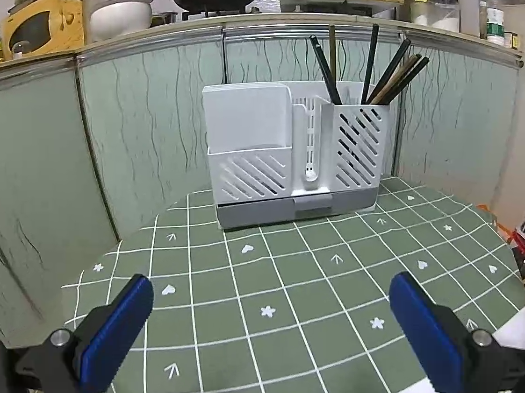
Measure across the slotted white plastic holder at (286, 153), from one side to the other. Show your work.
True span ≈ 19.3 cm
Edge pixels: (294, 81), (306, 216)
Span in pixels = √((306 - 294)² + (216 - 81)²) = 136 px
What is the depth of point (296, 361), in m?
0.218
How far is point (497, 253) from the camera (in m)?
0.308
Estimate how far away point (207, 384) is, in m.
0.197
